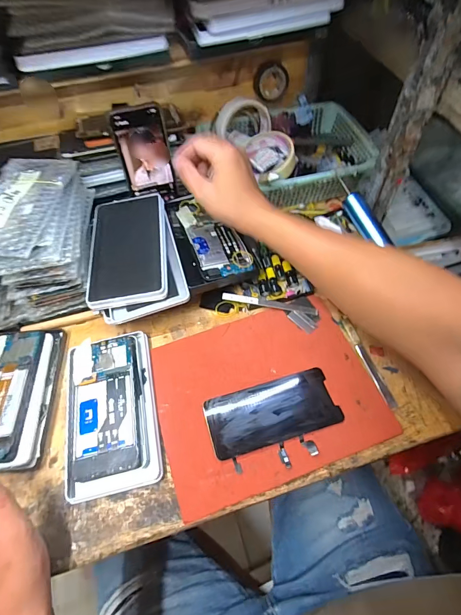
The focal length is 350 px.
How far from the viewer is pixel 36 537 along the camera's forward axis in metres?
0.313

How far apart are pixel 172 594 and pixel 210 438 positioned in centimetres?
26.3

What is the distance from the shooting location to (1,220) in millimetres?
400

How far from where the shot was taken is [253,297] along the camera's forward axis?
18.85 inches

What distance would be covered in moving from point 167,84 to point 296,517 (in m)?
0.695

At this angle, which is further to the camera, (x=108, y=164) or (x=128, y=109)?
(x=108, y=164)

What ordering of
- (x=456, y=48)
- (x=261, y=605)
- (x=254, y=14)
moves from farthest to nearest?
(x=261, y=605) > (x=254, y=14) > (x=456, y=48)

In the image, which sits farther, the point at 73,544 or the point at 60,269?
the point at 60,269

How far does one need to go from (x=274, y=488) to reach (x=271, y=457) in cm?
2.9

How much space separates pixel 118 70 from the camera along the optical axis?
454 millimetres

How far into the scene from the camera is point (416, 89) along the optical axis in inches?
14.63

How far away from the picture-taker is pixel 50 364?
44.3 centimetres

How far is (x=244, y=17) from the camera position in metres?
0.419

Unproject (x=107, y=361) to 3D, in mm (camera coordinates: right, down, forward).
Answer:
(-151, 67, 433)

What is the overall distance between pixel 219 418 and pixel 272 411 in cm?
6.2

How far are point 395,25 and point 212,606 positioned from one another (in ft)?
2.559

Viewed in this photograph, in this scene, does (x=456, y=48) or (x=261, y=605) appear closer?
(x=456, y=48)

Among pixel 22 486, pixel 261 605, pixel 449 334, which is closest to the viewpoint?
pixel 449 334

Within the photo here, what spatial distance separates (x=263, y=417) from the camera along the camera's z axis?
404 mm

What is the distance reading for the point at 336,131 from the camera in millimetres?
623

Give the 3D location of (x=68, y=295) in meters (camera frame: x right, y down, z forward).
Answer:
(-0.212, -0.016, 0.462)

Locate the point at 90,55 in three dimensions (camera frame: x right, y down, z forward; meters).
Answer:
(-0.168, -0.303, 0.422)

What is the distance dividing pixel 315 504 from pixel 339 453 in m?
0.213
